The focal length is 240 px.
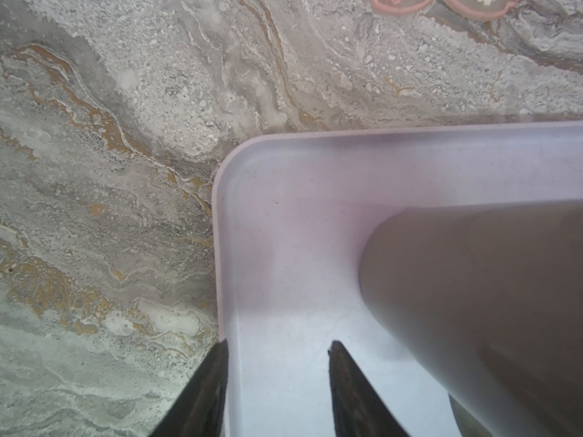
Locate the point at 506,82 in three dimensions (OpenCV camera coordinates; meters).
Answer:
(0.144, -0.086, 0.171)

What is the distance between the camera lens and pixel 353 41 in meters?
0.159

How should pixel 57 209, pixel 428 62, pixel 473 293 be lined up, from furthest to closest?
pixel 428 62 > pixel 57 209 > pixel 473 293

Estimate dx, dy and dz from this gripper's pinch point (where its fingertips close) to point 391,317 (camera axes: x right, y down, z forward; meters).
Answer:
(0.054, -0.004, 0.028)

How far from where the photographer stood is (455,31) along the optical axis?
6.56 inches

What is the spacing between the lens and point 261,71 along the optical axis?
0.152m

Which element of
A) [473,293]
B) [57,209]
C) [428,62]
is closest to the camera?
[473,293]

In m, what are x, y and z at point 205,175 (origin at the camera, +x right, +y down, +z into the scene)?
(-0.054, -0.025, 0.149)

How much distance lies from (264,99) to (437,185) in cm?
12.2

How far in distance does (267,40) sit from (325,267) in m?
0.138

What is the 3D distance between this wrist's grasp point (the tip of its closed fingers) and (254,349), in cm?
6.3

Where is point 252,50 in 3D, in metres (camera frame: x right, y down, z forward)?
(-0.025, -0.098, 0.151)

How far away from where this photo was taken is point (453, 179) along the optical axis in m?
0.164

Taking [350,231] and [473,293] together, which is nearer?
[473,293]

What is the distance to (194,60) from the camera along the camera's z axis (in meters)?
0.147

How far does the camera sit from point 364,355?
15.9 cm

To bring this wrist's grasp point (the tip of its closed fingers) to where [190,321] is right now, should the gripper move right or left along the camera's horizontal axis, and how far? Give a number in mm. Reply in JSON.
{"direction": "left", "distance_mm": 56}

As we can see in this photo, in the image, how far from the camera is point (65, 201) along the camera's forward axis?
139 millimetres

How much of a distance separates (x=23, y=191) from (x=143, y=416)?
0.474ft

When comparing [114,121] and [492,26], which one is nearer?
[114,121]

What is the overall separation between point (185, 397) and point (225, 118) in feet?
0.439

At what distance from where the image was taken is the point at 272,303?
15.1 cm

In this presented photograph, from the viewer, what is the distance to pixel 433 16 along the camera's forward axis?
0.540 ft

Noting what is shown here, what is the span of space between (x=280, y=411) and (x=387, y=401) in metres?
0.068

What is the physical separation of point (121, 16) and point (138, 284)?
0.500 ft

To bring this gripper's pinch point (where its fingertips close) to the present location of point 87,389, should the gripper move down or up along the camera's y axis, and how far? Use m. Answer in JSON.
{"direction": "down", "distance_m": 0.046}
